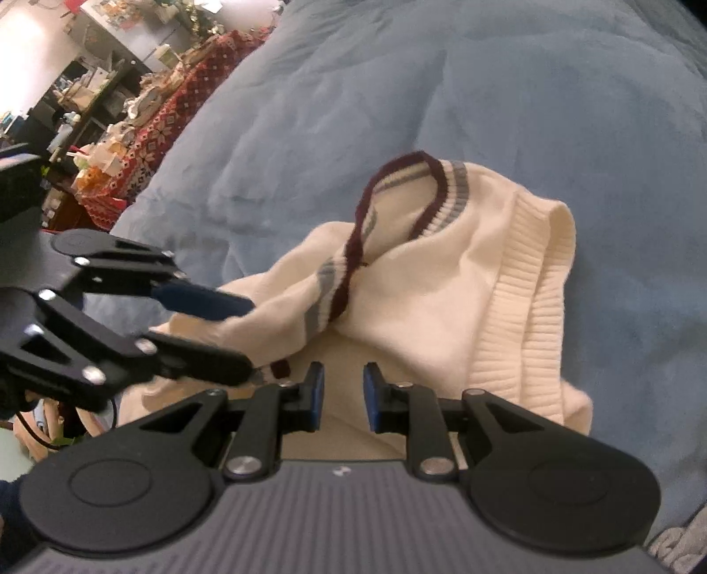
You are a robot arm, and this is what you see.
I'd like to know the distance between the point at column 104, row 275 and the point at column 92, row 338. (in inches) Leave out the unit. Answer: 2.6
Guess how far the point at column 104, row 275 is from the lens. (in inches) Leave out the unit. Answer: 6.3
When you look at this photo, can you tell me which of the two, the point at column 261, row 92 or the point at column 124, row 329, is positioned farther away from the camera that took it? Answer: point at column 261, row 92
Compare the depth of the point at column 92, row 338 and the point at column 578, row 59. Which is farther? Answer: point at column 578, row 59
How far do you reckon the point at column 202, row 158 is from the point at column 578, row 59, in inches? Leave out the unit. Answer: 24.1
What's the camera depth reading for the point at column 606, row 231, in inches? Leave out the unit. Answer: 7.3
If I'm looking through this camera, how far away is the point at column 202, row 158, in inches? Leave out the unit. Answer: 21.0
